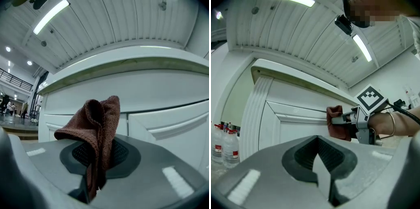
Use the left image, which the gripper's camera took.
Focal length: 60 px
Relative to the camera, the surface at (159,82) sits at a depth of 10.3 centimeters.
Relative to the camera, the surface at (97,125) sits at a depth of 7.9 centimeters.
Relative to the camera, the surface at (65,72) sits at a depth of 15.0 centimeters.
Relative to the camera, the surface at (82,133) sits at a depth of 7.2 centimeters.
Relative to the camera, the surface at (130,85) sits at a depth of 12.2 centimeters.
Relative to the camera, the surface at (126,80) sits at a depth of 12.7 centimeters.
